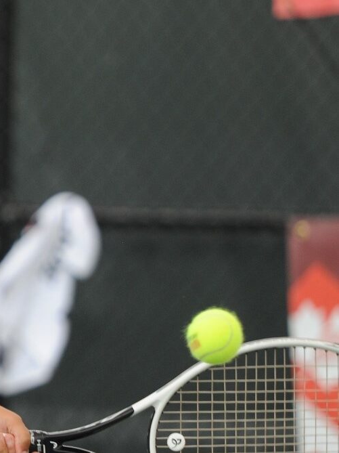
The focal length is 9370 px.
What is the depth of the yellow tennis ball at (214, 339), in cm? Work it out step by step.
Edge pixels: (184, 335), (244, 335)
True span ~ 7.5 cm
Apparent span = 244 - 184 = 60 px
Depth = focal length * true span / apparent span = 9370 * 7.5 / 60 = 1171.2 cm
